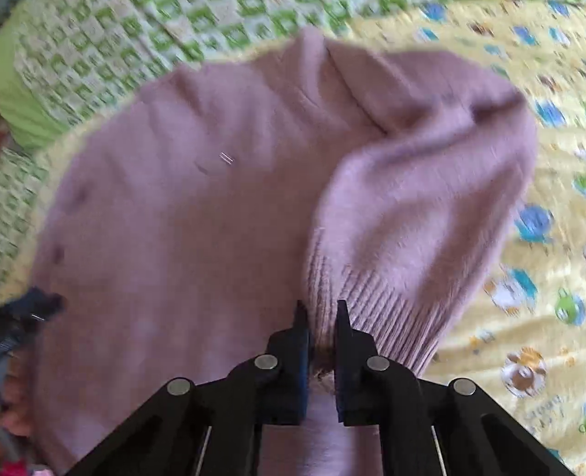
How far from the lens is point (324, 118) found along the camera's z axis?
0.226 meters

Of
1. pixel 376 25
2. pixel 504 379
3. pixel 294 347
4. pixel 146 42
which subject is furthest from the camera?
pixel 146 42

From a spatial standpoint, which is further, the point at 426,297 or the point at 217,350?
the point at 217,350

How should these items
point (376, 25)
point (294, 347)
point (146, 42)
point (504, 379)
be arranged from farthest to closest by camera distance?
point (146, 42) > point (376, 25) > point (504, 379) > point (294, 347)

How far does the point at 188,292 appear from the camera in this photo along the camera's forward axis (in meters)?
0.214

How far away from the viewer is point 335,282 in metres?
0.143

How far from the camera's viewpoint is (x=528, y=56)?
0.185 meters

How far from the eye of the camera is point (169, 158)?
30.0cm

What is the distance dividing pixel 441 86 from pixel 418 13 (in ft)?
0.708

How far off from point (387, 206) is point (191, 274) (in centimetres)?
16.1

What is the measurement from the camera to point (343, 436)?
112 mm

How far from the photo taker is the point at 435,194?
158mm

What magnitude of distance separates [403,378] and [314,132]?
20.8 cm

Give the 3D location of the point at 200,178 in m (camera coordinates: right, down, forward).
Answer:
(-0.096, -0.060, 0.274)

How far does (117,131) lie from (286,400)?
454 millimetres

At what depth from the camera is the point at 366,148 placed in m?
0.177

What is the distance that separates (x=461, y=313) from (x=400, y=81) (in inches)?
6.46

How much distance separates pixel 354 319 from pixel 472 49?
12.35 inches

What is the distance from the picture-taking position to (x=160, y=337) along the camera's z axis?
0.200 meters

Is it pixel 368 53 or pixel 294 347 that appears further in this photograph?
pixel 368 53

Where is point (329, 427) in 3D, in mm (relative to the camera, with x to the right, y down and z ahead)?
(16, 94, 116)

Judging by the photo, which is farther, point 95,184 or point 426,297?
point 95,184

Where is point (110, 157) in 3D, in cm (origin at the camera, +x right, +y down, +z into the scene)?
(-27.6, -11.8, 34.6)
